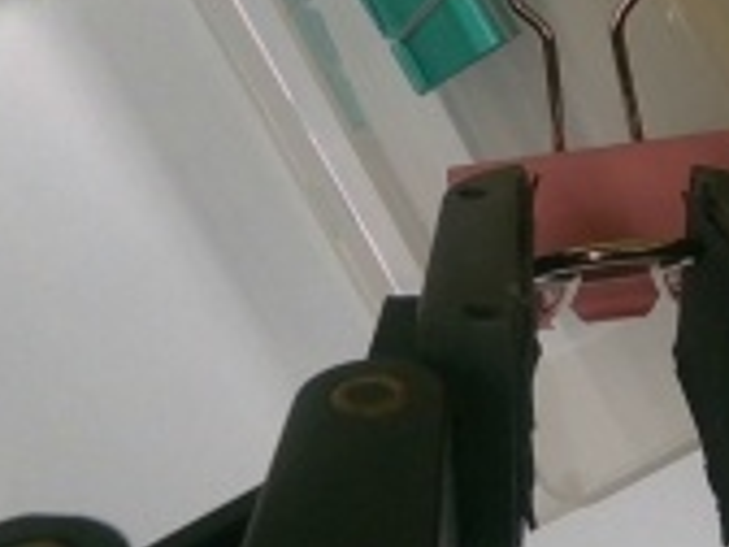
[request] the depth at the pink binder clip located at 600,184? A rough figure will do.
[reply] 5 inches.
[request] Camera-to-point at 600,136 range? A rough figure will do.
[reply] 9 inches.
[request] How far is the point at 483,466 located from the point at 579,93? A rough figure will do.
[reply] 7 inches.
